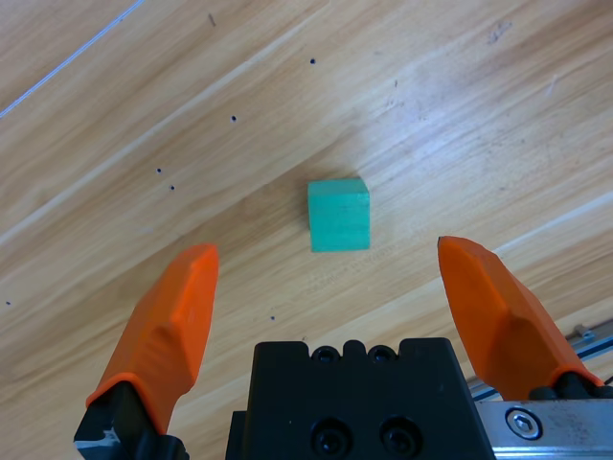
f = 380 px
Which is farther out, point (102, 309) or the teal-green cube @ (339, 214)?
point (102, 309)
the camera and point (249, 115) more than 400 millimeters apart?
no
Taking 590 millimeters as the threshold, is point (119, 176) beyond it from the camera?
no
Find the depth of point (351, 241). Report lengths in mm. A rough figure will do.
256
